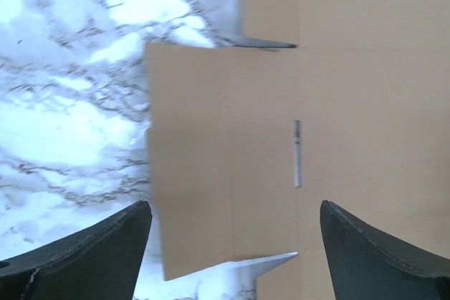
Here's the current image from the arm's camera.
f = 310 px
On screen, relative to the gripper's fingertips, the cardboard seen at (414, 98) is higher.
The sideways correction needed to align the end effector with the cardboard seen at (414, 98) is 173 mm to the right.
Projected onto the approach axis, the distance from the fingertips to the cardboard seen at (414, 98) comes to 167 mm.
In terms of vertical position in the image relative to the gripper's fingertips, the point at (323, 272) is further down.
